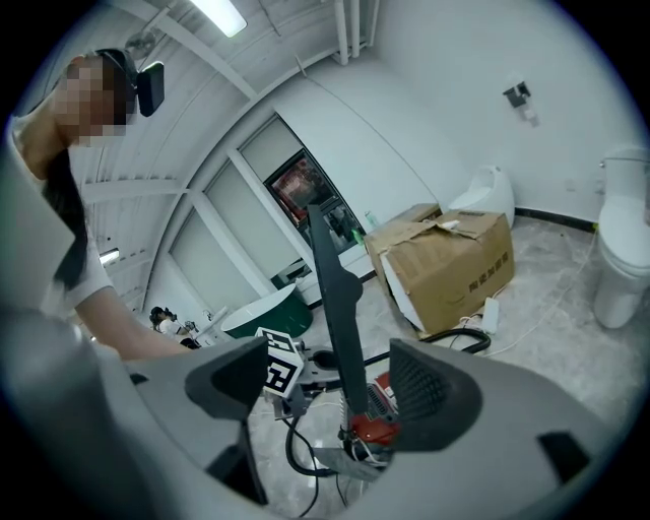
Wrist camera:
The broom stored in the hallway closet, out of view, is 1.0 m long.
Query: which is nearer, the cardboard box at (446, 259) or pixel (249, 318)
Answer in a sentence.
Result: Between the cardboard box at (446, 259) and pixel (249, 318), the one more in the foreground is the cardboard box at (446, 259).
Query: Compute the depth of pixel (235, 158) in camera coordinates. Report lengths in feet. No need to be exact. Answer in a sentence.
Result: Pixel (235, 158) sits 5 feet from the camera.
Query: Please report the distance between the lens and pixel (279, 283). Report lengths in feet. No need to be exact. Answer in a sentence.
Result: Looking through the camera, pixel (279, 283) is about 8 feet away.
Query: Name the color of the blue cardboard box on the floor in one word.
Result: Brown
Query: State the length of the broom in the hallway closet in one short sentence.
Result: The broom is 1.0 m long.
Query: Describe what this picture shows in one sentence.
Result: A fisheye view from a gripper shows a white-walled room with a cardboard box, a toilet, a black-and-white marker and a person wearing a headset on the left.
